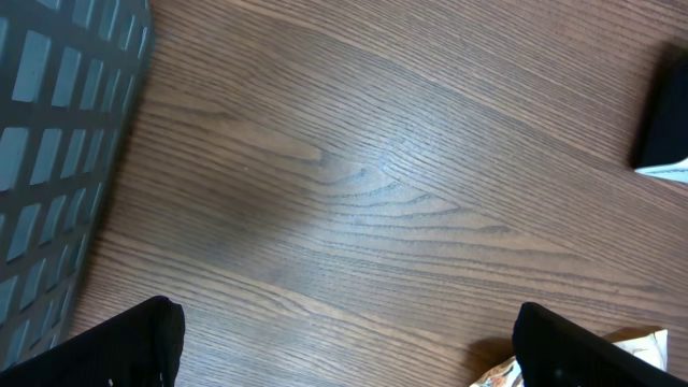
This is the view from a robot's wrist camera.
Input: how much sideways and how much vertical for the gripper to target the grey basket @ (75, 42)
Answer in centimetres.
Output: Left by 11.5 cm / up by 6.6 cm
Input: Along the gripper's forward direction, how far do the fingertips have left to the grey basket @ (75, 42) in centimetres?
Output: Approx. 9.1 cm
